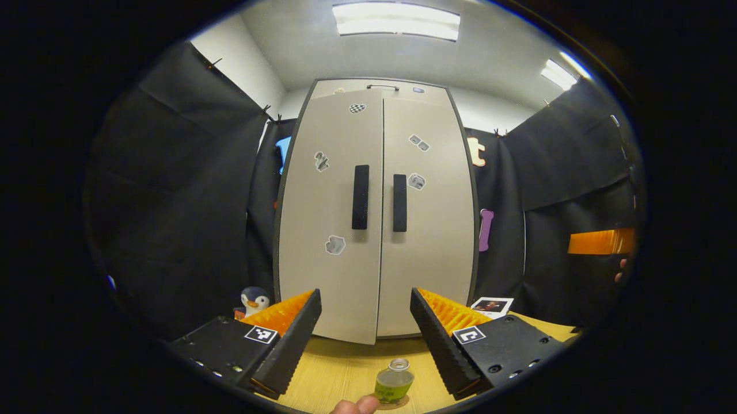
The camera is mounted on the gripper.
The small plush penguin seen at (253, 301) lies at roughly 45 cm from the camera.
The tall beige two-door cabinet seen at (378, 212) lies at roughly 39 cm from the camera.
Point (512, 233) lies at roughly 105 cm from the camera.
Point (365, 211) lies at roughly 37 cm from the camera.
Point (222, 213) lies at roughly 72 cm from the camera.
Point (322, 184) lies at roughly 42 cm from the camera.
